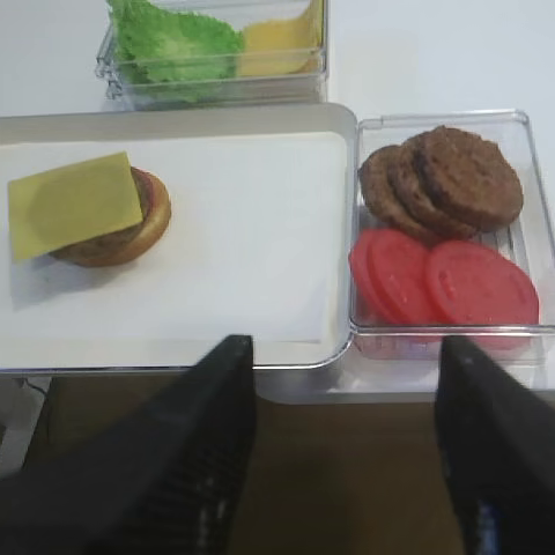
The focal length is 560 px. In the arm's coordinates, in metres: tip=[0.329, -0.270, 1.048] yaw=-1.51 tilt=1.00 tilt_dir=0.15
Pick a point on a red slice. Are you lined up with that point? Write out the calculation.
Red slice: pixel (397, 257)
Going straight down, the gripper lands at: (401, 552)
Gap right in the image ≈ 0.009 m
Gap up in the image ≈ 0.167 m
Image right, in the arm's axes = (cos(yaw), sin(yaw)) = (cos(-1.51), sin(-1.51)) = (0.061, -0.998)
Image up, in the arm's axes = (-sin(yaw), cos(yaw)) = (0.998, 0.061)
Move = gap right * image right + gap up * image up = 0.009 * (0.061, -0.998) + 0.167 * (0.998, 0.061) = (0.167, 0.001) m
Goal = tip + move = (0.329, -0.270) + (0.167, 0.001) = (0.496, -0.269) m
Length of the move = sqrt(0.167^2 + 0.001^2) = 0.167 m
Lined up (within 0.02 m)? 0.167 >= 0.02, so no
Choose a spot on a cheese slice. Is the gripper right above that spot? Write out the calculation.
Cheese slice: pixel (60, 207)
Going straight down, the gripper lands at: (401, 552)
Gap right in the image ≈ -0.237 m
Gap up in the image ≈ 0.225 m
Image right, in the arm's axes = (cos(yaw), sin(yaw)) = (cos(-1.51), sin(-1.51)) = (0.061, -0.998)
Image up, in the arm's axes = (-sin(yaw), cos(yaw)) = (0.998, 0.061)
Move = gap right * image right + gap up * image up = -0.237 * (0.061, -0.998) + 0.225 * (0.998, 0.061) = (0.210, 0.250) m
Goal = tip + move = (0.329, -0.270) + (0.210, 0.250) = (0.539, -0.020) m
Length of the move = sqrt(0.210^2 + 0.250^2) = 0.326 m
Lined up (within 0.02 m)? 0.326 >= 0.02, so no
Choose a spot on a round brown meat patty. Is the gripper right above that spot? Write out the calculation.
Round brown meat patty: pixel (472, 182)
Going straight down, the gripper lands at: (401, 552)
Gap right in the image ≈ 0.066 m
Gap up in the image ≈ 0.232 m
Image right, in the arm's axes = (cos(yaw), sin(yaw)) = (cos(-1.51), sin(-1.51)) = (0.061, -0.998)
Image up, in the arm's axes = (-sin(yaw), cos(yaw)) = (0.998, 0.061)
Move = gap right * image right + gap up * image up = 0.066 * (0.061, -0.998) + 0.232 * (0.998, 0.061) = (0.236, -0.052) m
Goal = tip + move = (0.329, -0.270) + (0.236, -0.052) = (0.565, -0.322) m
Length of the move = sqrt(0.236^2 + (-0.052)^2) = 0.242 m
Lined up (within 0.02 m)? 0.242 >= 0.02, so no
